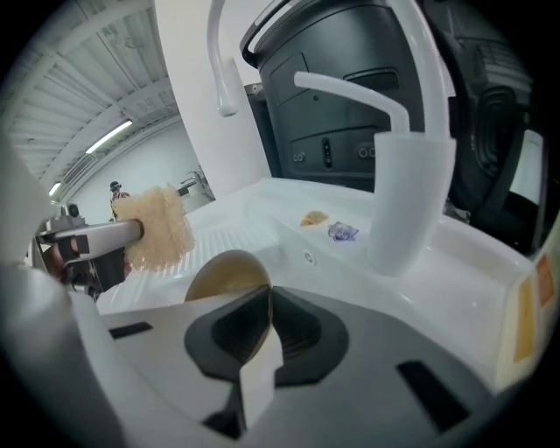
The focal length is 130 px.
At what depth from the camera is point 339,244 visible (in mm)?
151

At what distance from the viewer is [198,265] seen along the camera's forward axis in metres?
0.249

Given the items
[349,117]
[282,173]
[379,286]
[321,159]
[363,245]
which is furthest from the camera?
[282,173]

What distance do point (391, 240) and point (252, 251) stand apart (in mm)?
232

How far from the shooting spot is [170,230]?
12.5 centimetres

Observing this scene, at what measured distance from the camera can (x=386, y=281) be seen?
95 millimetres

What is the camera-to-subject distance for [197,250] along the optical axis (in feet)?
0.961

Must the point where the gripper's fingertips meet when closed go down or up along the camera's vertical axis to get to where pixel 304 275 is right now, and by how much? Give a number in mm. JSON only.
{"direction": "down", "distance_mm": 39}

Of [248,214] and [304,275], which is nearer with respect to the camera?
[304,275]

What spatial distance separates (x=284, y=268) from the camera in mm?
279

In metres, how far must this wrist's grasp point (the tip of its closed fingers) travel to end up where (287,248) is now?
0.145

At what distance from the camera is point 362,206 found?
0.170m

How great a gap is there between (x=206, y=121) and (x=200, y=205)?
479 mm

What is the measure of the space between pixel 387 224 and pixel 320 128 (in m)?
0.353

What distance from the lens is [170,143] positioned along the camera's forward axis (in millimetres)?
2595

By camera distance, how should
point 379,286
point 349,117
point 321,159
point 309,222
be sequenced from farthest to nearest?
point 321,159
point 349,117
point 309,222
point 379,286

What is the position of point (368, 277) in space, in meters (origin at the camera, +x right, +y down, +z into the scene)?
(0.091, 0.052, 0.106)

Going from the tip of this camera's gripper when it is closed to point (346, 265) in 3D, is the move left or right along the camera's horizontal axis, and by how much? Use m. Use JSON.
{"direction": "right", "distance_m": 0.083}

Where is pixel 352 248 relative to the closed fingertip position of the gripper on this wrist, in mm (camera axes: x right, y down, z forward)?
(96, -25, 31)

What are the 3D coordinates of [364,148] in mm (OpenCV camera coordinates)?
(218, -183, 260)

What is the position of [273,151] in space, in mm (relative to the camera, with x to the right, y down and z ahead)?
(-4, -315, 539)

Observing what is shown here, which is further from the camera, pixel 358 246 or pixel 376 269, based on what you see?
pixel 358 246

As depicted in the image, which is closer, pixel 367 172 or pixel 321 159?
pixel 367 172

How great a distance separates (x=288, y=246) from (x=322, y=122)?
1.113ft

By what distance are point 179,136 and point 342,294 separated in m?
4.279

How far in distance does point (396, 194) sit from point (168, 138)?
14.245ft

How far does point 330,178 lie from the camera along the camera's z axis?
376mm
